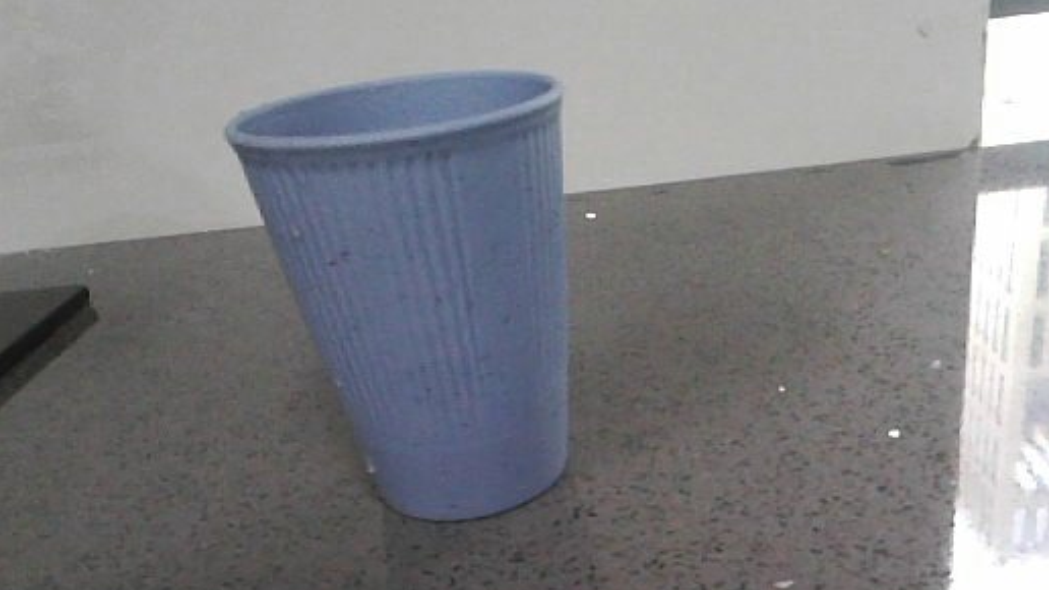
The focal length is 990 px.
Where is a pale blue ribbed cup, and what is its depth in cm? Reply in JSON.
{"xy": [413, 291], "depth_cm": 23.2}
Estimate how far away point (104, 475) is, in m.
0.317
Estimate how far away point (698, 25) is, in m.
0.522
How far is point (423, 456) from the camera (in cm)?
26.0
